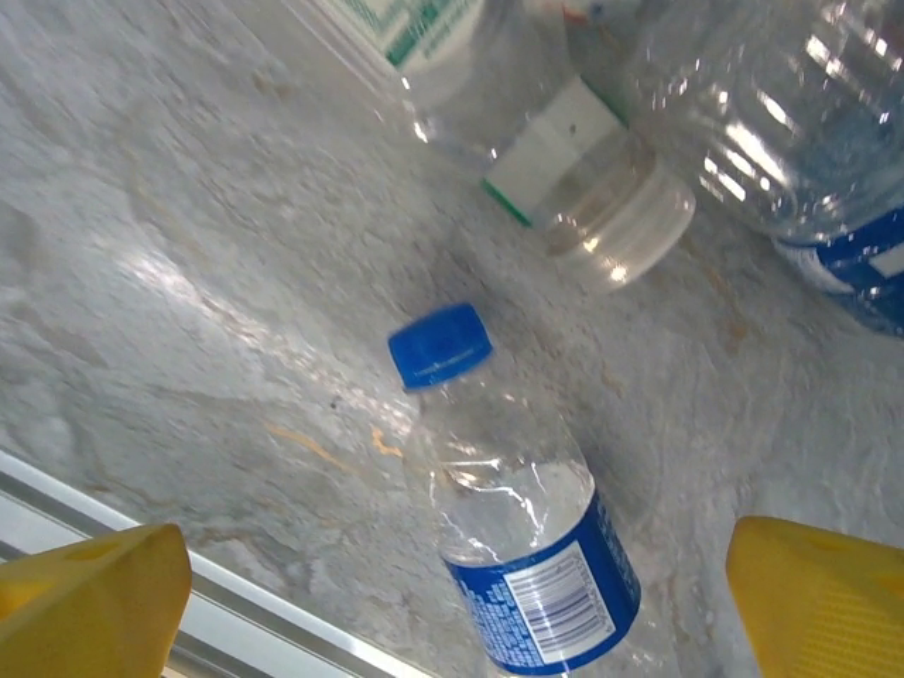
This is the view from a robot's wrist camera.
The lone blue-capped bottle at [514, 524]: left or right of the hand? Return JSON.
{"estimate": "right"}
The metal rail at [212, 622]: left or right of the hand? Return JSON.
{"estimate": "left"}
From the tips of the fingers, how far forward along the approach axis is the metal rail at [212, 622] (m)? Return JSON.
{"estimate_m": 0.084}
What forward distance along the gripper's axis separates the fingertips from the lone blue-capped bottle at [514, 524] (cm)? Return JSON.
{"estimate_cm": 5.2}
